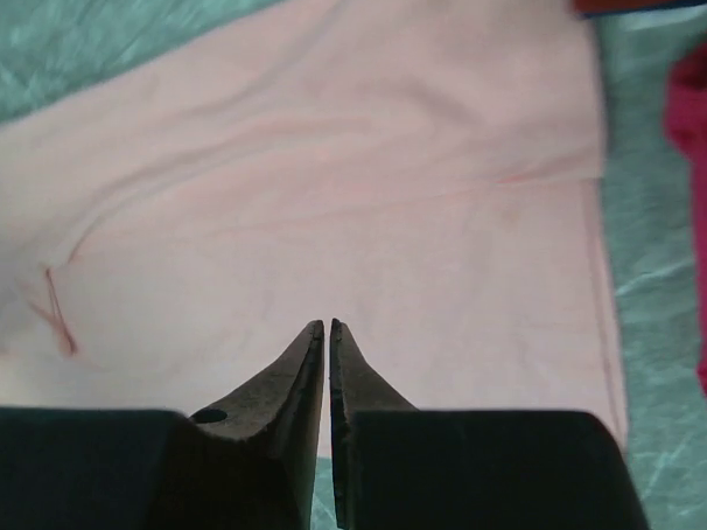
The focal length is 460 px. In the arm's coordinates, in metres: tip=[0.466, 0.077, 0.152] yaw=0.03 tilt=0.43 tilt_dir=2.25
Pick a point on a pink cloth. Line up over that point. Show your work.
Pink cloth: pixel (376, 162)
Going straight down, the gripper lands at: (400, 187)
Offset right in the picture ~ -0.014 m
Offset up in the picture ~ 0.013 m
Picture right, in the arm's axes = (cos(yaw), sin(yaw)) = (cos(0.03), sin(0.03)) = (1.000, 0.030)
Picture up, in the arm's axes = (-sin(yaw), cos(yaw)) = (-0.030, 1.000)
Move = offset right * picture right + offset up * picture up = -0.014 * (1.000, 0.030) + 0.013 * (-0.030, 1.000) = (-0.014, 0.013) m
Goal = tip + move = (0.466, 0.077) + (-0.014, 0.013) = (0.452, 0.090) m
Length of the move = sqrt((-0.014)**2 + 0.013**2) = 0.019 m
Lined up before moving (within 0.02 m)? 0.019 < 0.02, so yes
